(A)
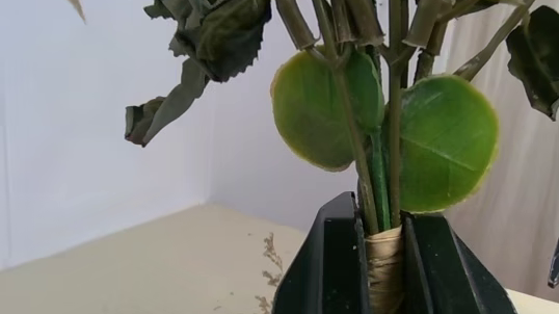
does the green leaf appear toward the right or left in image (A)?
Right.

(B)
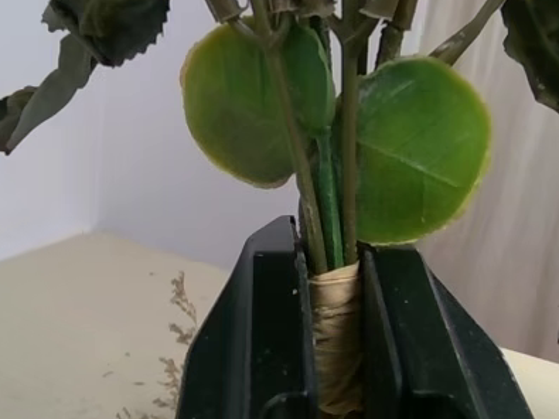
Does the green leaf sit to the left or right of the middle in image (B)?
Right.

